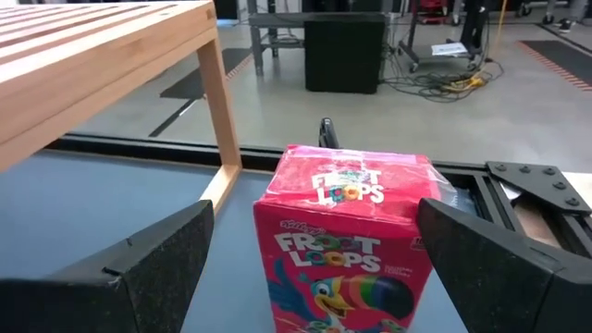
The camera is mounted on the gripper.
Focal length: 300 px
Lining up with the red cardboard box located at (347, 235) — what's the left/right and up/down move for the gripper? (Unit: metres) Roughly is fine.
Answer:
right 0.01 m, then down 0.01 m
